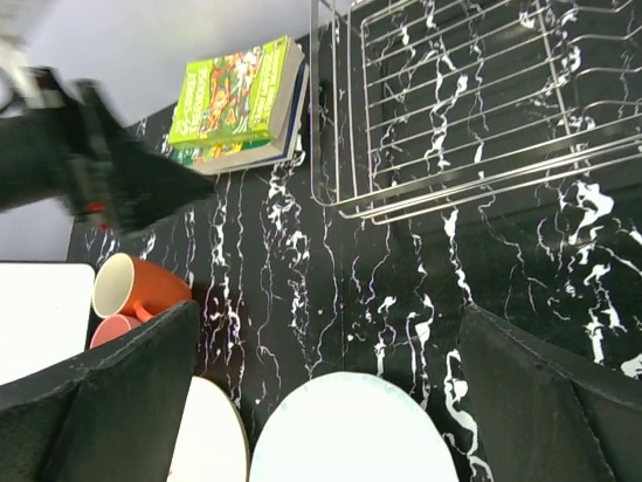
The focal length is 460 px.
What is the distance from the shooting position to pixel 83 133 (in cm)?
29.2

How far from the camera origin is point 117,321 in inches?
21.31

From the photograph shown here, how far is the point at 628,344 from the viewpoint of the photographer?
1.125 ft

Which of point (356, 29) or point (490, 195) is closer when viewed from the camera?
point (490, 195)

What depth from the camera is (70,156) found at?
0.295 m

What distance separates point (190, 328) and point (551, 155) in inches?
15.49

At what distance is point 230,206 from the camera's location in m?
0.645

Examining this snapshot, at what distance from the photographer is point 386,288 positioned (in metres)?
0.472

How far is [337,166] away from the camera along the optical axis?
21.92 inches

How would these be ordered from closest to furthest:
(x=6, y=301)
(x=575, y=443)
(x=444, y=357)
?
(x=575, y=443) < (x=444, y=357) < (x=6, y=301)

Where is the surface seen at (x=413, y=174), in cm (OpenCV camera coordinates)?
(10.0, -7.1, 49.8)

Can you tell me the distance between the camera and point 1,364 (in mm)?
664

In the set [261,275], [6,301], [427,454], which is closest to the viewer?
[427,454]

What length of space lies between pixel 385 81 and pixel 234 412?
428mm

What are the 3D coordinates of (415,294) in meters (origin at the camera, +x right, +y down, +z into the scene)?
(0.094, 0.053, 0.453)

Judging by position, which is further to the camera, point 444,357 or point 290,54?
point 290,54

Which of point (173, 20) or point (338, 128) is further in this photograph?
point (173, 20)

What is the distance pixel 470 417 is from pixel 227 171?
46.0 cm

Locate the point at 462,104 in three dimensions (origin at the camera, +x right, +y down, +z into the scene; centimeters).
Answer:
(15.2, -14.6, 49.2)

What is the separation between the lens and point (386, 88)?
1.830 feet

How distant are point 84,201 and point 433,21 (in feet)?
1.463

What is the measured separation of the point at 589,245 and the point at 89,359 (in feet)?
1.300

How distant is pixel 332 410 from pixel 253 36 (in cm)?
53.5
